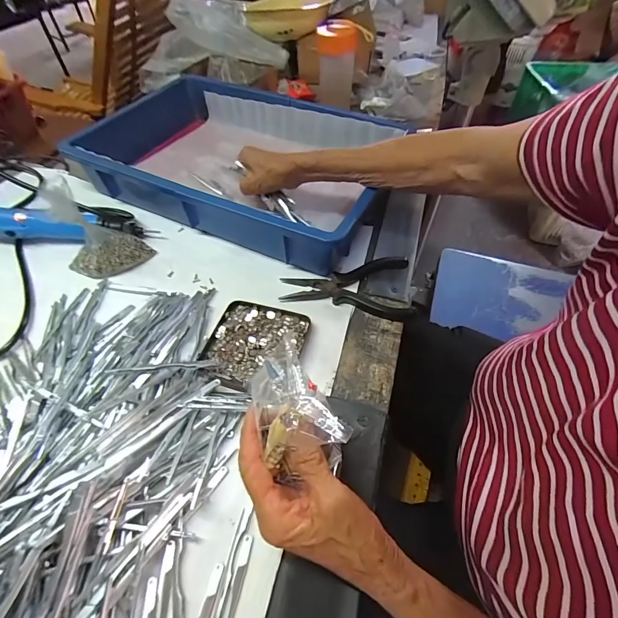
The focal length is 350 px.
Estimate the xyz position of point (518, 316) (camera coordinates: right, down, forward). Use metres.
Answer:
(0.648, 0.024, 1.090)

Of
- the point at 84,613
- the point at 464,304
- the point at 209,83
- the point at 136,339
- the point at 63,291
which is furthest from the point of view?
the point at 464,304

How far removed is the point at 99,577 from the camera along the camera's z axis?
23.8cm

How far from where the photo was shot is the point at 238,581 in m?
0.248

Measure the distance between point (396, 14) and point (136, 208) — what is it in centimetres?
112.3

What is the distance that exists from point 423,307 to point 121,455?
1070mm

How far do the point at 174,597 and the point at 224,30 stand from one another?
3.267 ft

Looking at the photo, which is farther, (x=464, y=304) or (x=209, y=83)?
(x=464, y=304)

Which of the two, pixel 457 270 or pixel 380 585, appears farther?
pixel 457 270

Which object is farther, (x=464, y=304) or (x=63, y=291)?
(x=464, y=304)

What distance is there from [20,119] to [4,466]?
3.309ft

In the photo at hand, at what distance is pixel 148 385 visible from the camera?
0.327 metres

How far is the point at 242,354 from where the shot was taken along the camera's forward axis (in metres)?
0.363

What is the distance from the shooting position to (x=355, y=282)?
428mm

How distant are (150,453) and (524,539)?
0.285 m

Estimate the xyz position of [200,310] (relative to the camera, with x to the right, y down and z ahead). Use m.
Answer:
(-0.122, 0.002, 0.397)

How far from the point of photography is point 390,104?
675mm

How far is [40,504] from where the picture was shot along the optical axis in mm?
256

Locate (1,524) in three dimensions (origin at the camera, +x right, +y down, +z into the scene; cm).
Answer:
(-21.7, 15.3, 24.9)

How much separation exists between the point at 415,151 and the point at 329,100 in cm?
53.0

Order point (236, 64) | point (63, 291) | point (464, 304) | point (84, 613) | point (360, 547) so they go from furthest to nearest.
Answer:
point (464, 304)
point (236, 64)
point (63, 291)
point (84, 613)
point (360, 547)

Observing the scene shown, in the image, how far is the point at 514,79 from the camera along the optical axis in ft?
6.755

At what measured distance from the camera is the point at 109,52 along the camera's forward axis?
3.923 feet
